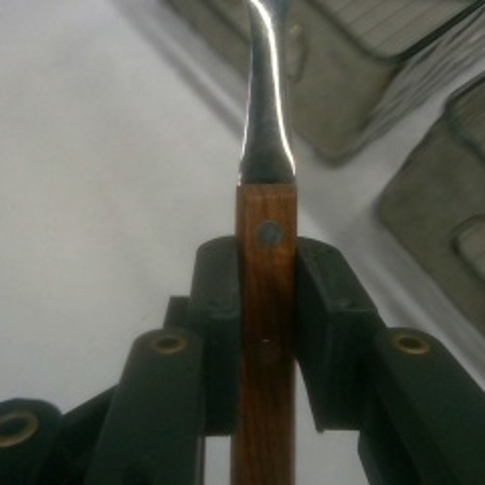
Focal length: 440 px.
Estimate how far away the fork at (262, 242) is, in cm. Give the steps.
Real span ≈ 1.1 cm
Endpoints: (237, 242), (295, 242)
Span in the image = 295 - 237 = 58 px
Distance = focal length * real span / span in the image = 440 * 1.1 / 58 = 8.3 cm
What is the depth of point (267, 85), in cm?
8.7
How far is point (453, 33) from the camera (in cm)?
15.7
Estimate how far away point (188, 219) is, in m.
0.208
